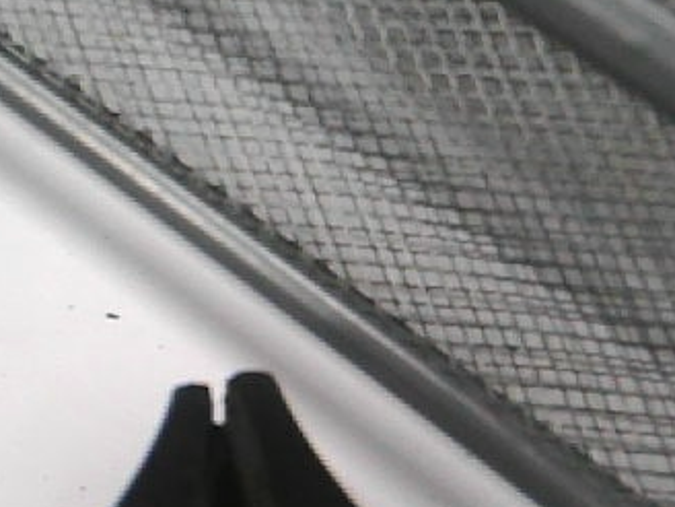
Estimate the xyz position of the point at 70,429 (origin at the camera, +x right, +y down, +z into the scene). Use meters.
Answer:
(-0.060, 0.040, 0.227)

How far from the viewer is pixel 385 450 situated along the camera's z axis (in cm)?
23.3

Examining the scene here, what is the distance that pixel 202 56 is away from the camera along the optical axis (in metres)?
0.240

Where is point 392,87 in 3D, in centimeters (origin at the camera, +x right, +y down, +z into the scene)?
(1.3, -3.9, 23.8)

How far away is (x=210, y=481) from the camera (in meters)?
0.090

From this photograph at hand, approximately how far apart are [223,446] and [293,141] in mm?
150

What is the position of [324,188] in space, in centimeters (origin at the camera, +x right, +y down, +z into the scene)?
(-0.3, -1.5, 23.9)

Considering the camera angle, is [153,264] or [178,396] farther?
[153,264]

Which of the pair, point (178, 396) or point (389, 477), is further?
point (389, 477)

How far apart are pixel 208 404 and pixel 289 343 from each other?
0.424 feet

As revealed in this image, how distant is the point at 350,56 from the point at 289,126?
2.2 centimetres

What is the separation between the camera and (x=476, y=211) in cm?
24.0

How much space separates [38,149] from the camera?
0.771 ft

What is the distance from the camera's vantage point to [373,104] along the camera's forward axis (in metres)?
0.238

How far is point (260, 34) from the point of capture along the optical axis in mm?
239

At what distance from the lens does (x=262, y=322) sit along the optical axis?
234mm

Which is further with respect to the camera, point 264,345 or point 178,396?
point 264,345

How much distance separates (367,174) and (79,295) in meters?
0.073

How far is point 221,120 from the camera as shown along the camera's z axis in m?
0.239

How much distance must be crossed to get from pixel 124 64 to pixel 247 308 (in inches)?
2.59

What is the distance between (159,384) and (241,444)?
138 millimetres
